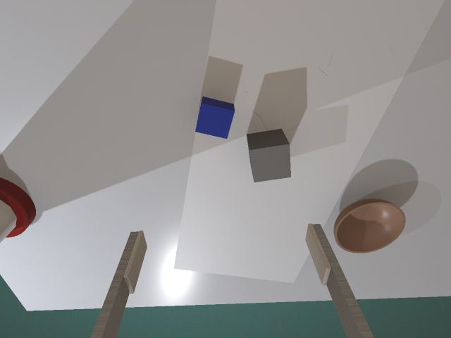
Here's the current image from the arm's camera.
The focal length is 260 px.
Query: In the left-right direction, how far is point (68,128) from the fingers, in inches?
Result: Left by 6.8 inches.
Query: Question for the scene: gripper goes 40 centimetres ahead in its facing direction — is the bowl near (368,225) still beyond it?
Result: No.
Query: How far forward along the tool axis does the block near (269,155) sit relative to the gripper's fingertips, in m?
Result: About 0.137 metres.
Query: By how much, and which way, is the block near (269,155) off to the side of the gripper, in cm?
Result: Right by 4.9 centimetres.
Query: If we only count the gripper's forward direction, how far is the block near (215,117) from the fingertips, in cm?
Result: About 15.5 centimetres.
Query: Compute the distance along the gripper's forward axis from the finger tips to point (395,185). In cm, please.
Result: About 17.5 centimetres.
